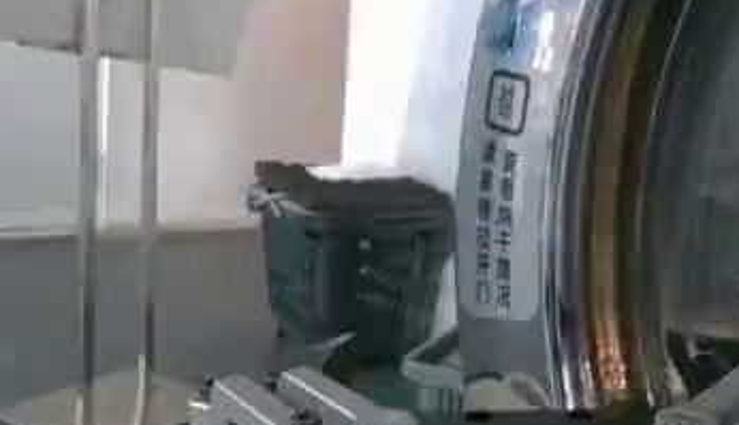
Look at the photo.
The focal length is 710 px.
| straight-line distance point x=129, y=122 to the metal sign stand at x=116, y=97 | 0.4 ft |
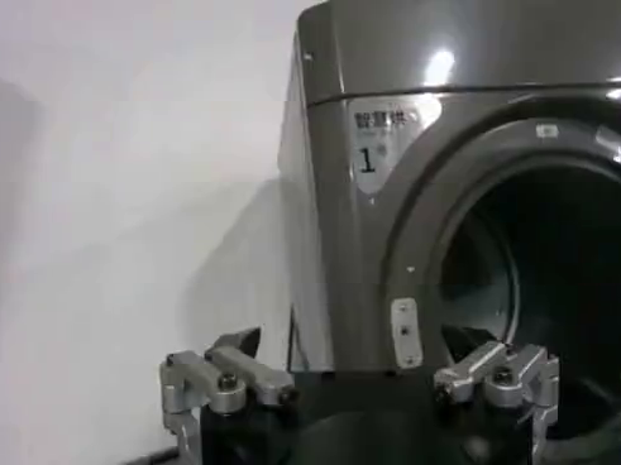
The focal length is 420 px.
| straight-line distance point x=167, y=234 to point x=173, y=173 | 0.6 ft |
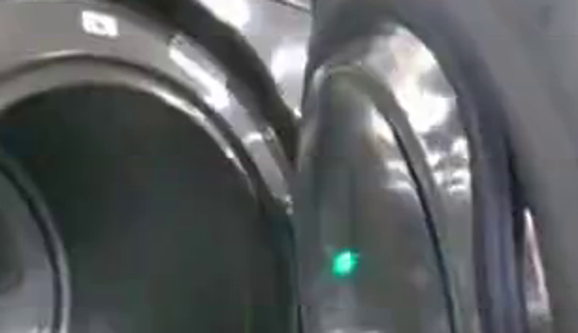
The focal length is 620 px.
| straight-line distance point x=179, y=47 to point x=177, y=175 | 0.4 ft |
